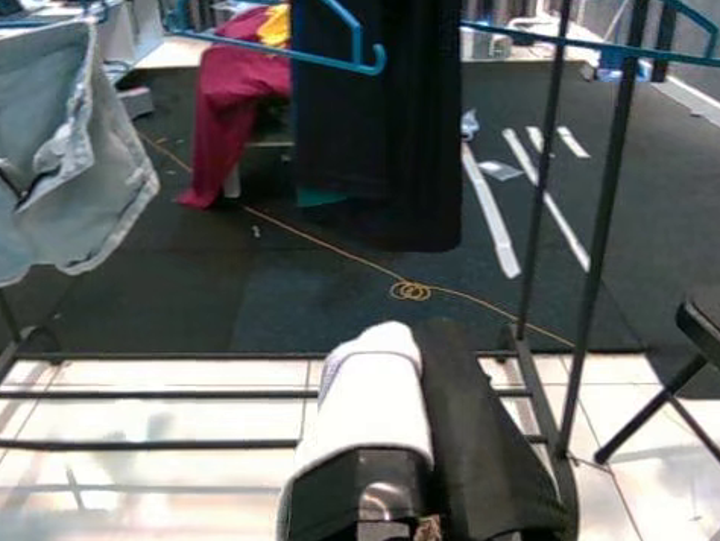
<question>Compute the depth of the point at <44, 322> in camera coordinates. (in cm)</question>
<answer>132.7</answer>
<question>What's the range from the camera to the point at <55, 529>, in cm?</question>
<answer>92.6</answer>
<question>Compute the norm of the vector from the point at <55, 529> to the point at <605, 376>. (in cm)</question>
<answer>99.2</answer>
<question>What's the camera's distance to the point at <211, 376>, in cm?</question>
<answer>119.7</answer>
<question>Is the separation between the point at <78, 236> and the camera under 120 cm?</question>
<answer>yes</answer>
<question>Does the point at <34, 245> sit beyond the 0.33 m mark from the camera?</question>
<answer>yes</answer>
